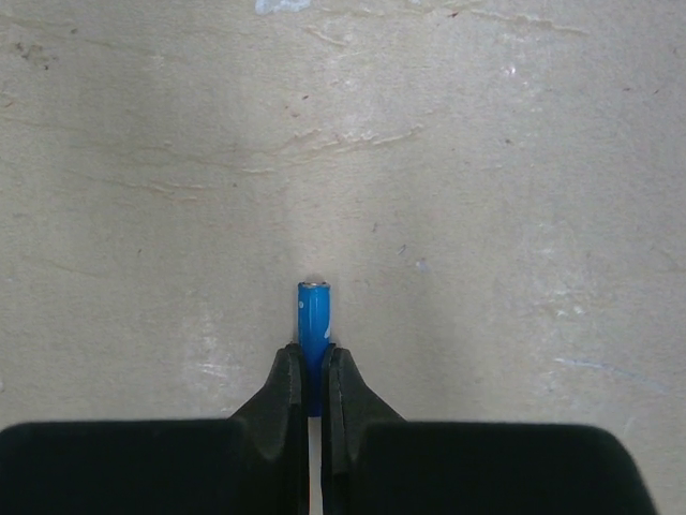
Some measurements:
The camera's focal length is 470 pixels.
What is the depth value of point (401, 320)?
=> 153 millimeters
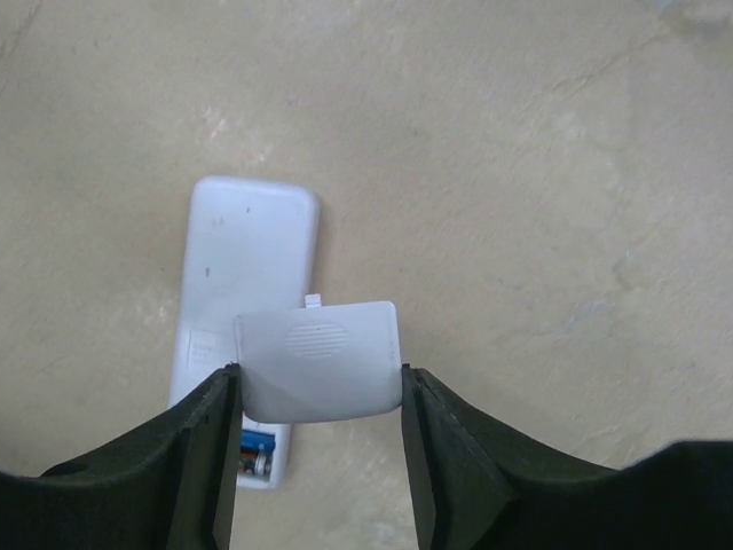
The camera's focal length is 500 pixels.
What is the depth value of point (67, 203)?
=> 223 millimeters
